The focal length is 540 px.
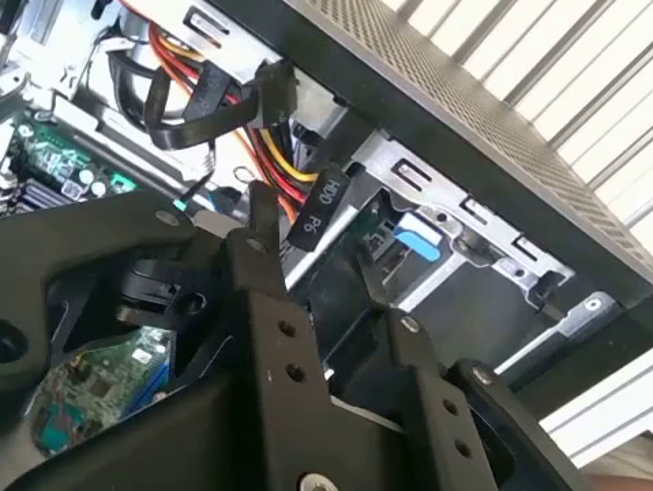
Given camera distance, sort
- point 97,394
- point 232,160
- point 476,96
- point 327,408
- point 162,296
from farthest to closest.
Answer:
1. point 97,394
2. point 232,160
3. point 476,96
4. point 162,296
5. point 327,408

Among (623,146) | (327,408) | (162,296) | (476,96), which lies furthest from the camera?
(623,146)

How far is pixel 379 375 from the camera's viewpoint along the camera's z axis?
0.11 metres

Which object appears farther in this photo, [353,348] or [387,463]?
[353,348]

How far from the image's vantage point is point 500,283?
252 mm

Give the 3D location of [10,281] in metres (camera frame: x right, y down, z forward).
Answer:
(-0.044, 0.005, 0.071)

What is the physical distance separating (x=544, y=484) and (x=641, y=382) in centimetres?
41.2

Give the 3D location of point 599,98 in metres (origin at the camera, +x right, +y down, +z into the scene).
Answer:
(0.154, -0.083, 0.318)

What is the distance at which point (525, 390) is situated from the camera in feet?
0.66

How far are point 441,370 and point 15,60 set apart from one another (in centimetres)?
24.6

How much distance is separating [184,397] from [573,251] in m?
0.14

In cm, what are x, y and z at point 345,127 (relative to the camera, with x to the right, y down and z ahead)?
(0.5, -3.3, 15.2)

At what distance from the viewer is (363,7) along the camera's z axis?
8.25 inches

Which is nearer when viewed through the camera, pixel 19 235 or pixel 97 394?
pixel 19 235

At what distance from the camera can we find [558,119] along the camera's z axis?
1.065 feet

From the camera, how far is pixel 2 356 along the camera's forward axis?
0.214ft

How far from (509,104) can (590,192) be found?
99 mm

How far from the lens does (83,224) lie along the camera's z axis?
93 mm

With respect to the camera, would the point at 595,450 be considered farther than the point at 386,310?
Yes

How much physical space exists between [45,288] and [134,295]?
1.19 inches

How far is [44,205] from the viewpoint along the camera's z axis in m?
0.33

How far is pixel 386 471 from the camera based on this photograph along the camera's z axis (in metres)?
0.08

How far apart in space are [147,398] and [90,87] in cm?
24.6
